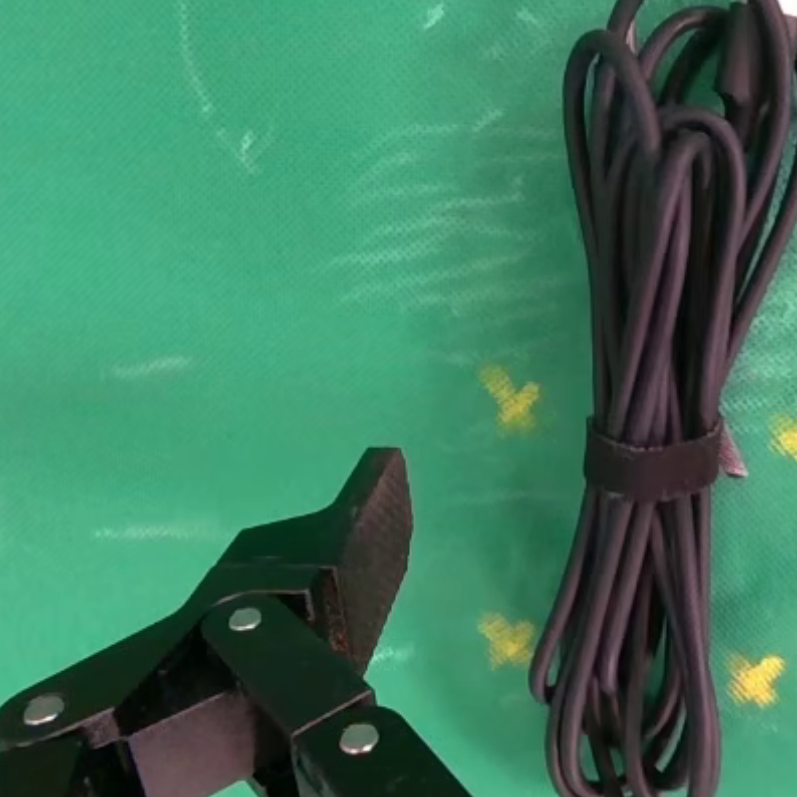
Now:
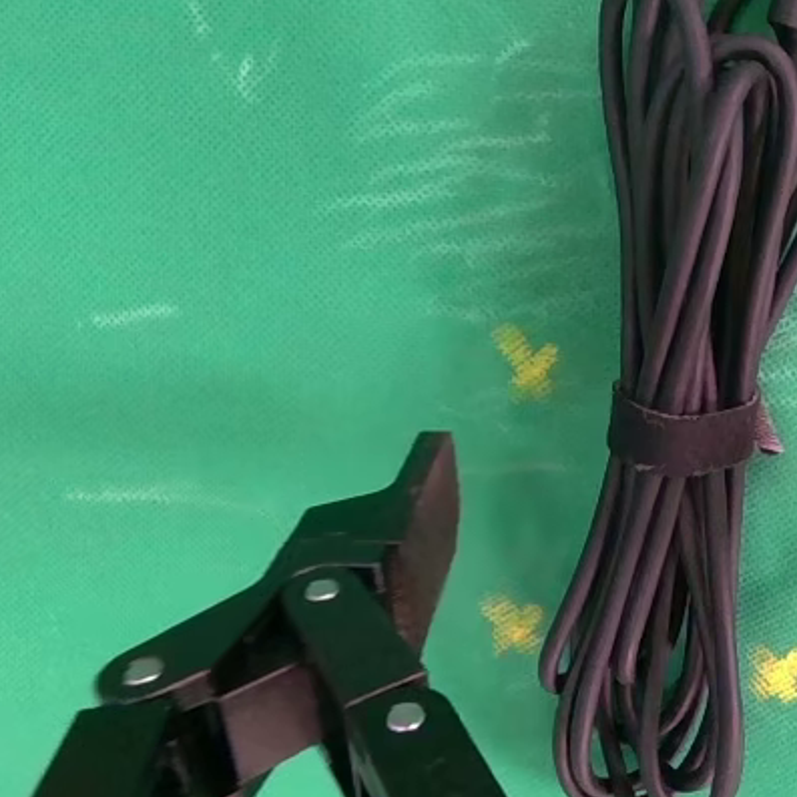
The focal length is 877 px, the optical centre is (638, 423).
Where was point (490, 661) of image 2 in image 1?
[487, 674]
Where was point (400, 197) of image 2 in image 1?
[390, 254]
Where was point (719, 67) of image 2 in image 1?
[668, 137]
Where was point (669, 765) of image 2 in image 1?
[654, 768]
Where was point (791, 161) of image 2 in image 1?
[738, 217]
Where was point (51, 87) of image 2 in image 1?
[72, 164]
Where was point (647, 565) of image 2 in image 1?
[622, 583]
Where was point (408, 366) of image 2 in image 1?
[402, 406]
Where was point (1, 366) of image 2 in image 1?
[31, 416]
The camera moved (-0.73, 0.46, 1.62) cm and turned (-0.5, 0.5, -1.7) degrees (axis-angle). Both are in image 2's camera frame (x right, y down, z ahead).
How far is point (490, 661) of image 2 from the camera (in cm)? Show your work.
In image 1: (487, 674)
Lens distortion: small
Corrected for the turn = (487, 674) rotated by (0.5, -0.5, 1.7) degrees = (472, 661)
Shift in x = 472 - 490 = -18 px
Pixels from centre = 472 - 638 = -166 px
Depth = (focal length * move right - pixels from centre * move ahead) / shift = (877 * (-0.73) - (-166) * 1.62) / (-18) = (-640.21 - (-268.92)) / (-18) = -371.29 / (-18) = 20.6 cm
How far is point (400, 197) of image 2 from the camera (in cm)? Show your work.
In image 1: (390, 254)
Lens distortion: small
Corrected for the turn = (390, 254) rotated by (0.5, -0.5, 1.7) degrees = (387, 238)
Shift in y = 238 - 197 = 41 px
Pixels from centre = 238 - 423 = -185 px
Depth = (focal length * move down - pixels from centre * move ahead) / shift = (877 * 0.46 - (-185) * 1.62) / 41 = (403.42 - (-299.7)) / 41 = 703.12 / 41 = 17.1 cm
